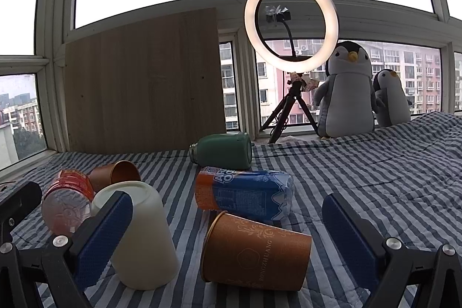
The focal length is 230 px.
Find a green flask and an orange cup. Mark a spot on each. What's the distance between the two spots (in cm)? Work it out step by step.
Green flask: at (228, 151), depth ≈ 44.6 cm
Orange cup: at (248, 253), depth ≈ 15.8 cm
Difference across the image ≈ 5.2 cm
Depth difference = 44.6 − 15.8 = 28.8 cm
Distance = √(difference across the image² + depth difference²) = √(5.2² + 28.8²) = 29.3 cm
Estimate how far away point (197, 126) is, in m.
0.618
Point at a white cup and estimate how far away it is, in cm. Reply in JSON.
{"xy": [144, 260], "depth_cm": 16.8}
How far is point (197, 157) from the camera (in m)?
0.468
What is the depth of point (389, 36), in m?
0.595
